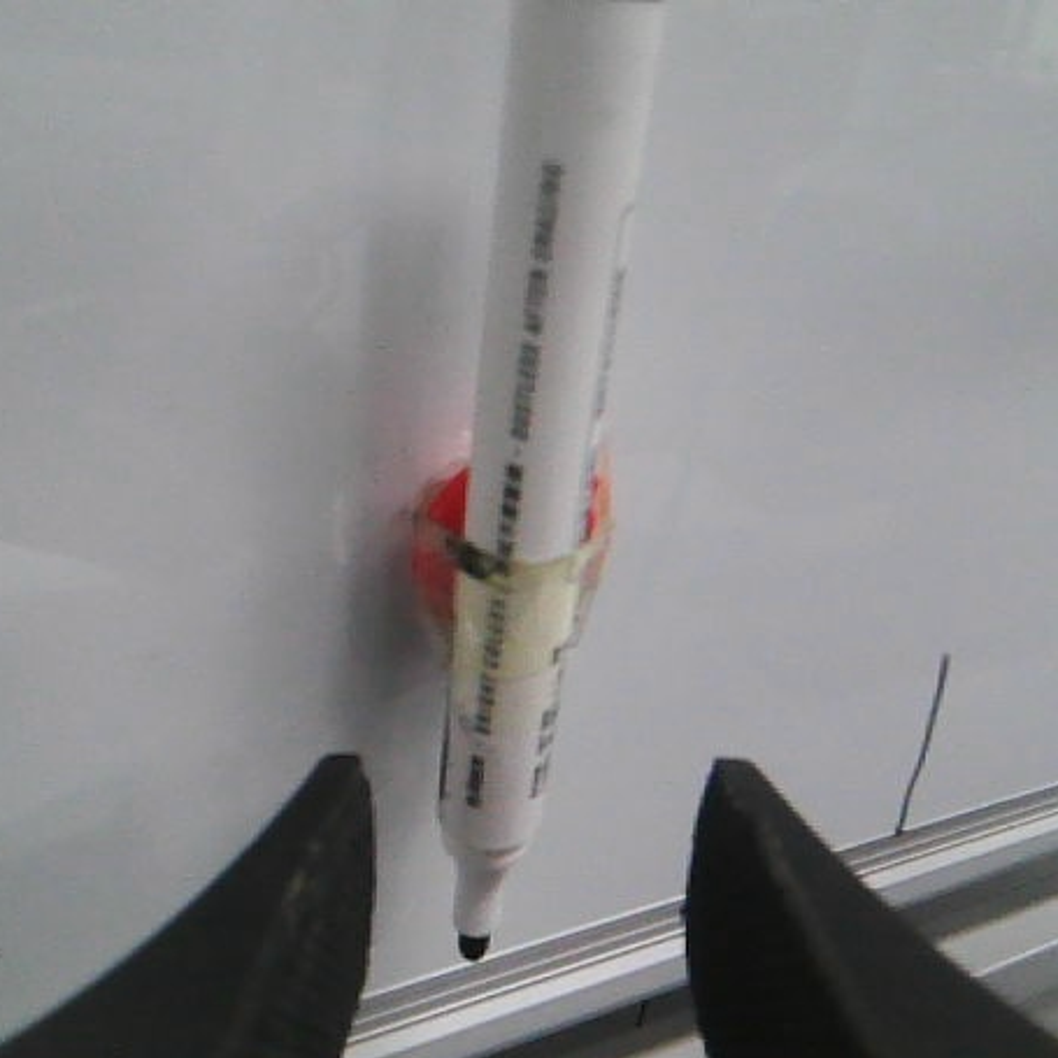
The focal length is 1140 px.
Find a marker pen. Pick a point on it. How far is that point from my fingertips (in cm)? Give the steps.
Where the fingertips would meet: at (539, 837), depth ≈ 11.6 cm
Marker pen: at (580, 75), depth ≈ 11.2 cm
Forward = object depth − fingertip depth = 11.2 − 11.6 = -0.4 cm
Right of the fingertips ≈ 0.4 cm
Down from the fingertips ≈ -7.5 cm
Total distance = √(forward² + right² + down²) = √((-0.4)² + 0.4² + (-7.5)²) = 7.5 cm
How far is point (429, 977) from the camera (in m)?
0.200
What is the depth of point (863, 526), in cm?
20.3
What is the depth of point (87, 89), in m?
0.115
